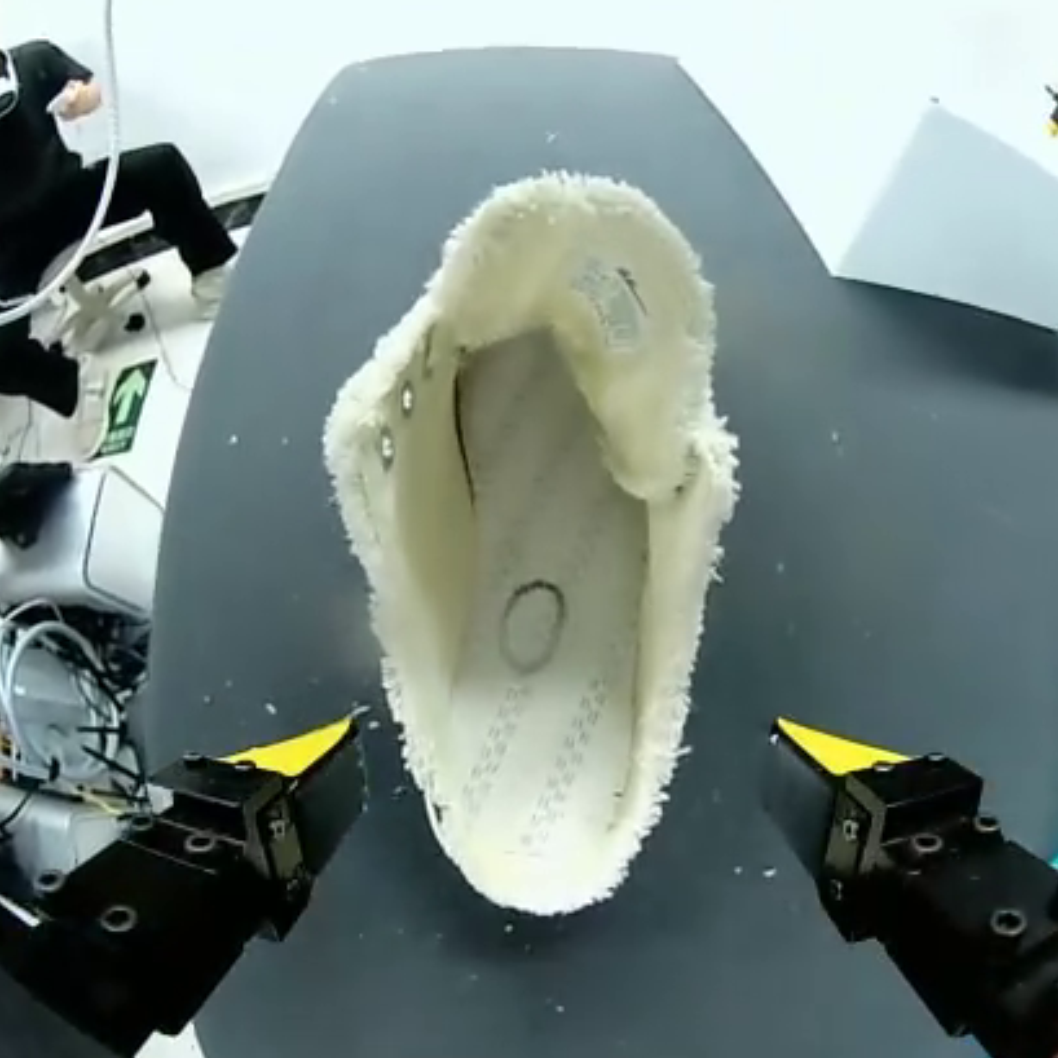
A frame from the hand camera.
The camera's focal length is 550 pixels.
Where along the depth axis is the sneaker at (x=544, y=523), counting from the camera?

In camera coordinates, the sneaker at (x=544, y=523) has a depth of 203 mm.

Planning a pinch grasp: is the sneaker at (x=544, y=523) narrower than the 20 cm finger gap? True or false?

True.

